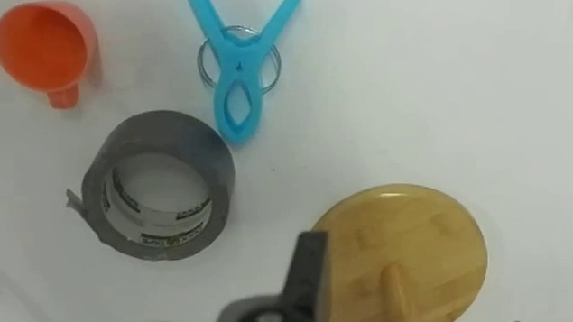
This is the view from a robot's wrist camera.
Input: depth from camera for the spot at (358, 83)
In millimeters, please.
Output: 495 mm, roughly.
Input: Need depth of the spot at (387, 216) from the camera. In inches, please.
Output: The camera is 21.0 in from the spot at (387, 216).
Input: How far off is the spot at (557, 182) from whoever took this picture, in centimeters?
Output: It's roughly 53.3 cm from the lens.
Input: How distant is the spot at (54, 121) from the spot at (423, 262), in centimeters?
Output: Close to 31.1 cm.
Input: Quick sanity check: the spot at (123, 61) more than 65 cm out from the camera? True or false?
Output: false
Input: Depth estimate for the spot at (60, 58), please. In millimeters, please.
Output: Somewhere near 479 mm.
